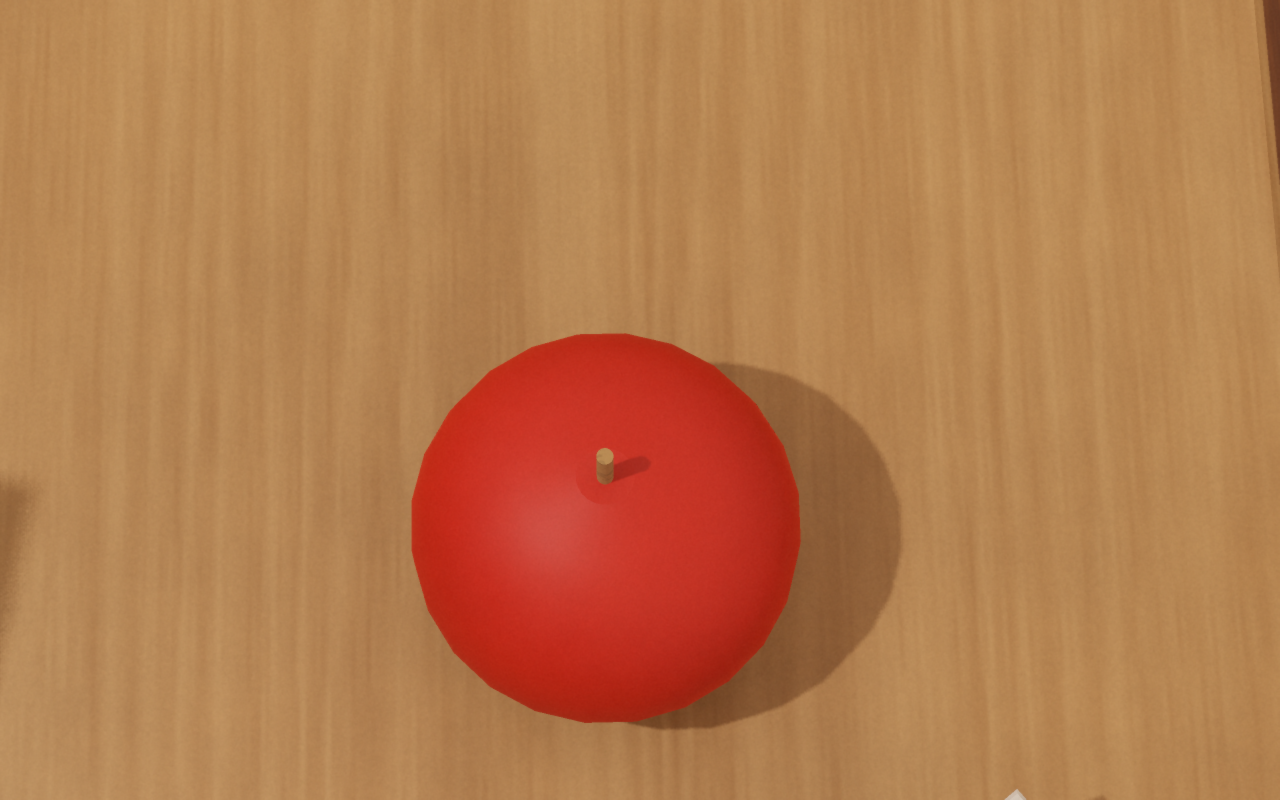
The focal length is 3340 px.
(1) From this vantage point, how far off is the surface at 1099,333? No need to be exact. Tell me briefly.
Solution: The camera is 56 cm from the surface at 1099,333.
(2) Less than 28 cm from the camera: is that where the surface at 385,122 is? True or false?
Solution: false
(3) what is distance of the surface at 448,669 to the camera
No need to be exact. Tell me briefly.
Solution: I'd estimate 54 cm.
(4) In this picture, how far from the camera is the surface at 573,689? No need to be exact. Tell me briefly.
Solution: Looks like 50 cm.
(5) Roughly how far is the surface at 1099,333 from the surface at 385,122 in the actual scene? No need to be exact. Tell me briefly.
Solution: Just about 13 cm.
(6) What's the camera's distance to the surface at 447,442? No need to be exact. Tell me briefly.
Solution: 51 cm.
